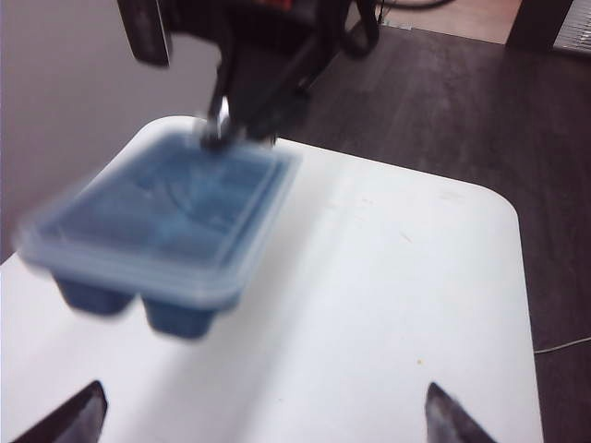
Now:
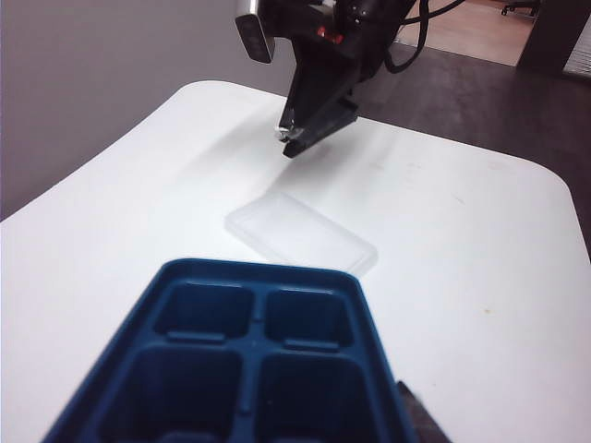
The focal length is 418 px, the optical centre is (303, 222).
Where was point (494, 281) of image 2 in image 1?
[431, 328]
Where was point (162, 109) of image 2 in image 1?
[124, 153]
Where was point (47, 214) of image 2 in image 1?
[9, 283]
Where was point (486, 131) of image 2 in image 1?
[473, 116]
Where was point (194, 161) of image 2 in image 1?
hidden
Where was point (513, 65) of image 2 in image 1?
[503, 42]
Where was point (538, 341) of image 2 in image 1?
[465, 392]
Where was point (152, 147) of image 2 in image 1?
hidden
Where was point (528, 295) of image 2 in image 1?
[462, 342]
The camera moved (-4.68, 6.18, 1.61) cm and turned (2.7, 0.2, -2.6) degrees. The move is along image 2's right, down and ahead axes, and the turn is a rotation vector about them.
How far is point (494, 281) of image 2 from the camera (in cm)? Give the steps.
Match in image 1: (431, 328)
Lens distortion: small
Without the rotation = (431, 328) rotated by (-2.7, -0.2, 2.6) degrees = (426, 355)
Parallax in y = 355 - 281 = 74 px
Pixels from centre = 355 - 222 = 133 px
Depth = (focal length · move down - pixels from centre · move ahead) / parallax = (418 · 6.18 - 133 · 1.61) / 74 = (2583.24 - 214.13) / 74 = 2369.11 / 74 = 32.0 cm
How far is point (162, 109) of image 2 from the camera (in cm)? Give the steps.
Match in image 1: (124, 153)
Lens distortion: small
Without the rotation = (124, 153) rotated by (-2.7, -0.2, 2.6) degrees = (126, 165)
Parallax in y = 165 - 109 = 56 px
Pixels from centre = 165 - 222 = -57 px
Depth = (focal length · move down - pixels from centre · move ahead) / parallax = (418 · 6.18 - (-57) · 1.61) / 56 = (2583.24 - (-91.77)) / 56 = 2675.01 / 56 = 47.8 cm
